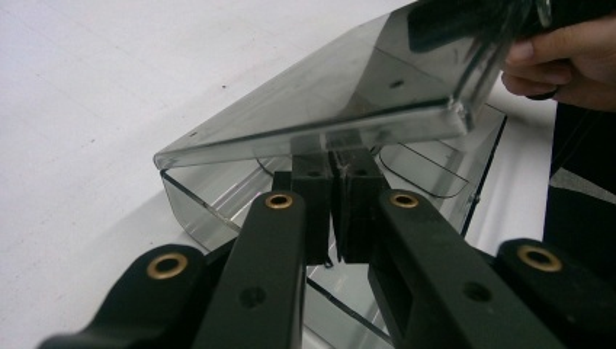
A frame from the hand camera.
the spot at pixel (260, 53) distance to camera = 28.9 cm
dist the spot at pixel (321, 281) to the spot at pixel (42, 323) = 12.1 cm
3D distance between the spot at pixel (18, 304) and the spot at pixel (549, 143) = 38.0 cm
